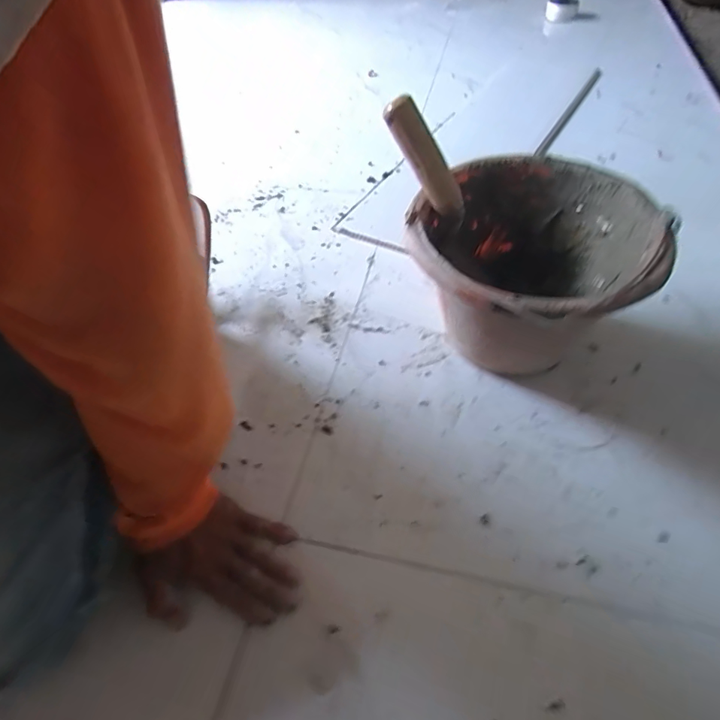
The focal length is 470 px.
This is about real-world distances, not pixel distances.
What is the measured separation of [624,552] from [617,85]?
1.19 meters

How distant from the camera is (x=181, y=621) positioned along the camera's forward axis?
0.40m

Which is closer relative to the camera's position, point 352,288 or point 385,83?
point 352,288

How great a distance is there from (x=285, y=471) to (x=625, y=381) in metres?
0.41

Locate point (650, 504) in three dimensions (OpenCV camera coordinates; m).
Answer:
(0.278, 0.138, 0.449)

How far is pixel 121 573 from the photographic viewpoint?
408 mm

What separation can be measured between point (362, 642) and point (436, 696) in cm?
6.8

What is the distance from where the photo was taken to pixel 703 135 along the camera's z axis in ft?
2.99

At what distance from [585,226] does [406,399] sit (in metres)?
0.30

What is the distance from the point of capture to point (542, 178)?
551 millimetres

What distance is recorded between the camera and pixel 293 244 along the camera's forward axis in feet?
2.52

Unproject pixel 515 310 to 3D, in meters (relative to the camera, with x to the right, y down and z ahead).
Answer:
(0.131, -0.041, 0.396)

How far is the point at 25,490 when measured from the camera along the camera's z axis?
12.49 inches

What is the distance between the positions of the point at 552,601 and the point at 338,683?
19.2 cm

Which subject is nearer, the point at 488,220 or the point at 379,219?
the point at 488,220

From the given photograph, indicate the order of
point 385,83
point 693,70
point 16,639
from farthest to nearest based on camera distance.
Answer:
point 385,83, point 693,70, point 16,639

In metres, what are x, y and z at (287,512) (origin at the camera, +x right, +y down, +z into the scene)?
(-0.072, 0.152, 0.468)

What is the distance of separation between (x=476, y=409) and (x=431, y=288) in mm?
208

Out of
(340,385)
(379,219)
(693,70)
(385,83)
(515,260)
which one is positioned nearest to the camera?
(340,385)

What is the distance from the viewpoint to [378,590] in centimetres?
41.5

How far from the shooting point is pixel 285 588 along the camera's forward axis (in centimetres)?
41.3

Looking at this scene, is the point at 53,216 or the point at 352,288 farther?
the point at 352,288

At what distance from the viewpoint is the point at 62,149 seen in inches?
4.58
